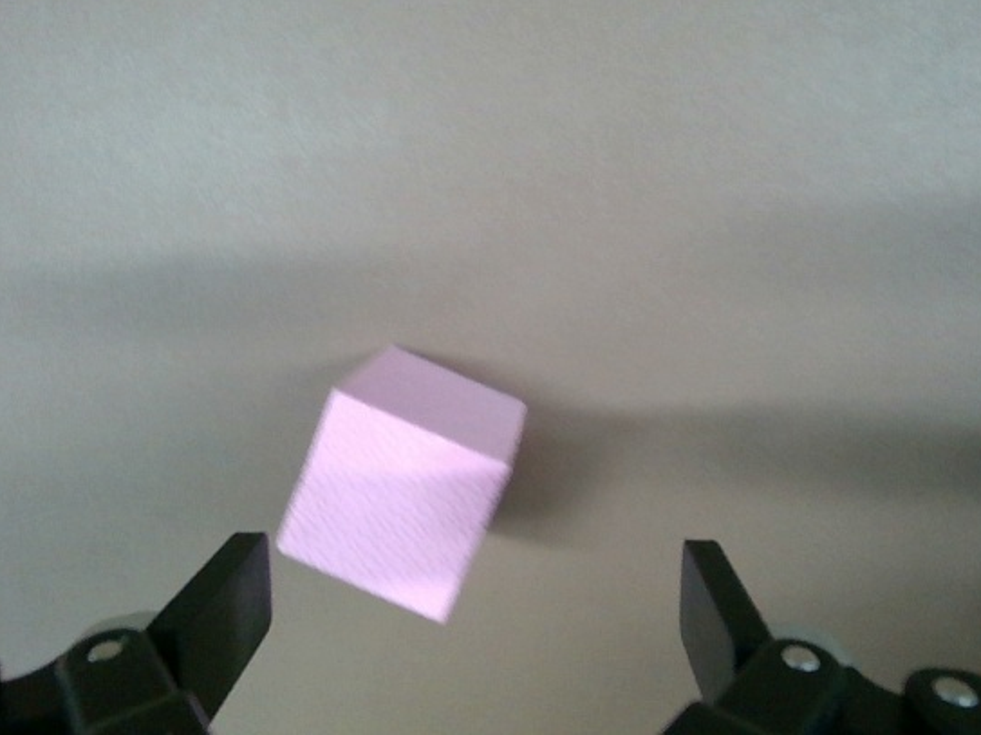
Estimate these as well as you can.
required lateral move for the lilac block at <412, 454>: Left.
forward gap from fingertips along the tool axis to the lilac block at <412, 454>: 5cm.
